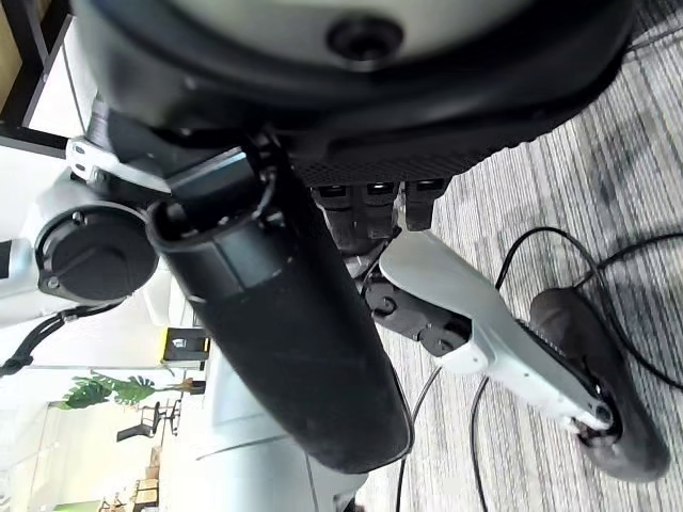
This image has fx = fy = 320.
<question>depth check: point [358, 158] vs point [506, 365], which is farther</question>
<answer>point [506, 365]</answer>
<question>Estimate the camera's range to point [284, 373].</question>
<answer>3.0 inches</answer>
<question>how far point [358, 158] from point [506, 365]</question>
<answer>11.5 inches</answer>
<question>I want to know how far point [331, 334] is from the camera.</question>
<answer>3.0 inches</answer>
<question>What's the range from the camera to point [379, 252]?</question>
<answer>9.9 inches</answer>
